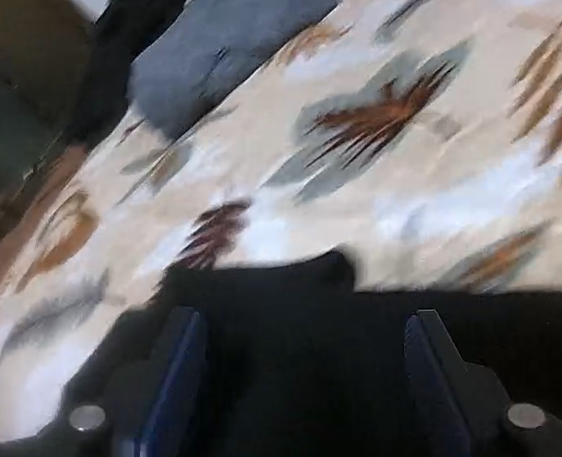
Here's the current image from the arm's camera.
From the viewpoint of this shot, is the surface at (111, 287) under 200 mm away?
=> no
Please determine how far apart the surface at (356, 236) and the surface at (255, 31) are.
=> around 314 mm
Taking 100 mm as the threshold, is the surface at (312, 223) beyond it from the camera?
=> yes
Is the surface at (356, 236) set back farther from the camera than the surface at (456, 314)?
=> yes
the camera and the surface at (1, 214) more than 600 mm apart?
=> yes
What's the camera depth reading for the surface at (384, 196)?
=> around 282 mm
The surface at (1, 214) and the surface at (456, 314): distance?
=> around 1151 mm
